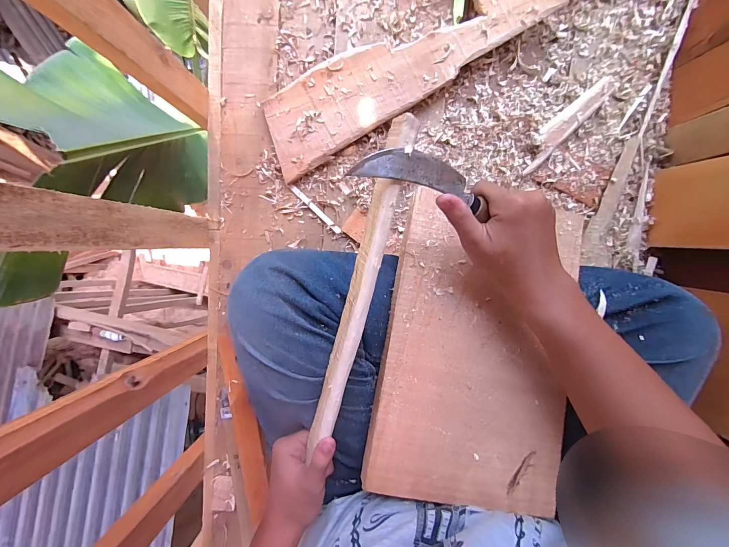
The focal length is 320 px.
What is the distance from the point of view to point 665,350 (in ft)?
1.10

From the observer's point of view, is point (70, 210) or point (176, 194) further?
point (176, 194)

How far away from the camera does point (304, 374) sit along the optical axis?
0.33m

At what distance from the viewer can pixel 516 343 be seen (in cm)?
34.9

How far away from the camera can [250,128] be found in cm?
51.5

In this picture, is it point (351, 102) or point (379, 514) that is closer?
point (379, 514)

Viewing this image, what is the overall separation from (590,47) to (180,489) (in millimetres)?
933

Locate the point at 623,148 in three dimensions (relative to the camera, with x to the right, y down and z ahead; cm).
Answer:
(38.9, -18.7, 48.8)

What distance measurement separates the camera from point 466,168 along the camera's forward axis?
0.52 metres

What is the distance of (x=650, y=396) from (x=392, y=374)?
0.22 meters

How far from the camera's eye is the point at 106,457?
1.46 m

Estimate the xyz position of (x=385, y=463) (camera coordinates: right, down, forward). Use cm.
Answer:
(2.1, 18.9, 32.3)

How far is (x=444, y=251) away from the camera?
1.155 ft

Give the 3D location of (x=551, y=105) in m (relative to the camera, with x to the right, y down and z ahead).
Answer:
(0.287, -0.259, 0.500)

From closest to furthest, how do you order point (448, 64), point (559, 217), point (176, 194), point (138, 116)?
point (559, 217) < point (448, 64) < point (138, 116) < point (176, 194)

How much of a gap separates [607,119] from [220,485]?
0.88 metres

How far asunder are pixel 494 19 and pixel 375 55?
6.80 inches

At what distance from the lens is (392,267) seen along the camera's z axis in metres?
0.38

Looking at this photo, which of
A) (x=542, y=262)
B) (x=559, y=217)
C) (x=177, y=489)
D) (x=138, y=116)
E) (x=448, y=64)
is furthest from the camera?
(x=138, y=116)

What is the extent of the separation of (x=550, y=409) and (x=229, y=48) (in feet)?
2.15

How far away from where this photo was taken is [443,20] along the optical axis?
488 millimetres

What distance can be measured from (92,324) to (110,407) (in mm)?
1533

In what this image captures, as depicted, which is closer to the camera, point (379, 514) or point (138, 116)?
point (379, 514)
